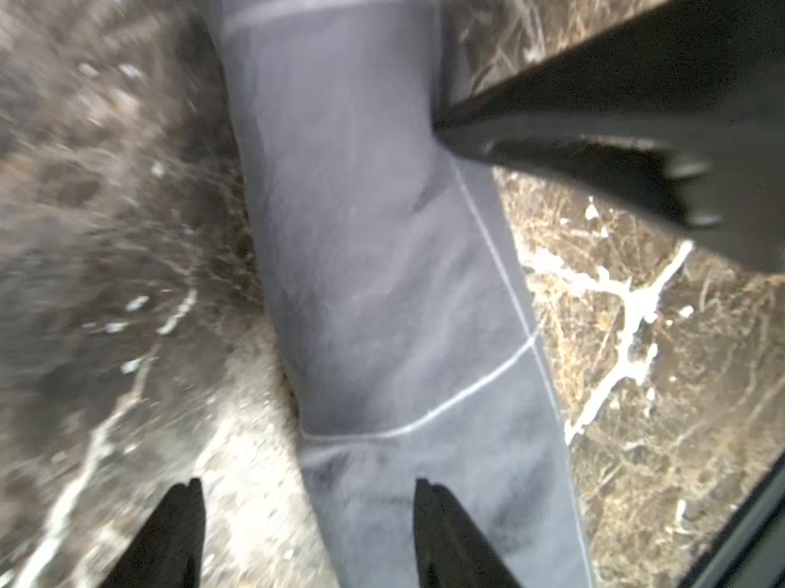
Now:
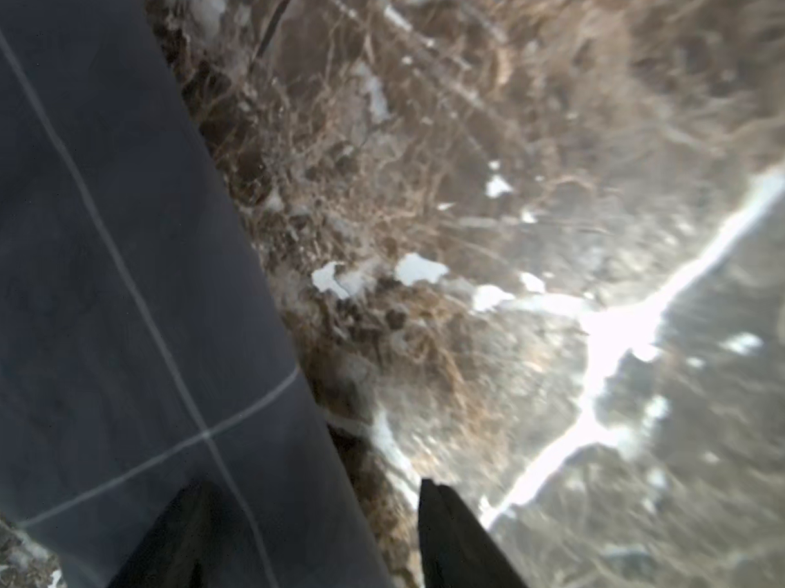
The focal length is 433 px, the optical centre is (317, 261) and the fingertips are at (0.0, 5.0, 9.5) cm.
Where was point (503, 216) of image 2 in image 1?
[592, 231]
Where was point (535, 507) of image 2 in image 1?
[594, 424]
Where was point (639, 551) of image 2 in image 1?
[641, 444]
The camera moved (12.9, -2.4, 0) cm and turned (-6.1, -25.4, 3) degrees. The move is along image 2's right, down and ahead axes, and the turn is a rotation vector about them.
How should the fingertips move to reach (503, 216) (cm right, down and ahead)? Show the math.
Match in image 1: (592, 231)
Lens distortion: small
With the camera's turn undone = (592, 231) rotated by (6.1, 25.4, -3) degrees = (1013, 121)
Parallax in x = 1013 - 503 = 510 px
Pixels from centre = 1013 - 317 = 696 px
Depth = (focal length * move right - pixels from centre * move ahead) / parallax = (433 * 12.9 - 696 * 0) / 510 = (5585.7 - 0) / 510 = 5585.7 / 510 = 11.0 cm
Right of the camera = (x - centre x) * depth / focal length = (503 - 317) * 11.0 / 433 = 4.7 cm
Down from the camera = (y - centre y) * depth / focal length = (216 - 261) * 11.0 / 433 = -1.1 cm
Offset = (right, down, depth) - fingertips = (4.7, -1.1, 11.0) - (0.0, 5.0, 9.5) = (4.7, -6.1, 1.5) cm
Between the fingers? no
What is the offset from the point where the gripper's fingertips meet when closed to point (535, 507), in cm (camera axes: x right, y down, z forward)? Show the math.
Match in image 1: (594, 424)
Lens distortion: small
With the camera's turn undone = (594, 424) rotated by (6.1, 25.4, -3) degrees = (996, 421)
Parallax in x = 996 - 535 = 461 px
Pixels from centre = 996 - 317 = 679 px
Depth = (focal length * move right - pixels from centre * move ahead) / parallax = (433 * 12.9 - 679 * 0) / 461 = (5585.7 - 0) / 461 = 5585.7 / 461 = 12.1 cm
Right of the camera: about 6.1 cm
Down from the camera: about 6.5 cm
Offset = (right, down, depth) - fingertips = (6.1, 6.5, 12.1) - (0.0, 5.0, 9.5) = (6.1, 1.5, 2.6) cm
Between the fingers? no
